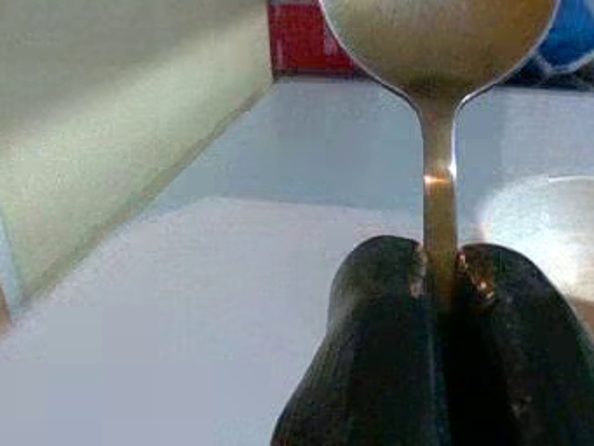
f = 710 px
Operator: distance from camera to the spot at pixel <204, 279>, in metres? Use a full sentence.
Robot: Looking through the camera, the spot at pixel <204, 279> is about 0.467 m away.
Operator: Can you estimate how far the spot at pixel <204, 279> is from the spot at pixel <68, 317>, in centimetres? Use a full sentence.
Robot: A straight line from the spot at pixel <68, 317> to the spot at pixel <204, 279> would be 8.3 cm long.
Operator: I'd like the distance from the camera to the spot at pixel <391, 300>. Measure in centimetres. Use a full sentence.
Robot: Measured from the camera, the spot at pixel <391, 300> is 7.5 cm away.
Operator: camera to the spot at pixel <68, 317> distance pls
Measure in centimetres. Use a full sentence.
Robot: The spot at pixel <68, 317> lies at roughly 43.9 cm from the camera.
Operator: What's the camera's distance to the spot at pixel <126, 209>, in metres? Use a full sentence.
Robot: Along the camera's viewing axis, the spot at pixel <126, 209> is 0.647 m out.
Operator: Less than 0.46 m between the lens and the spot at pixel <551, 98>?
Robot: no
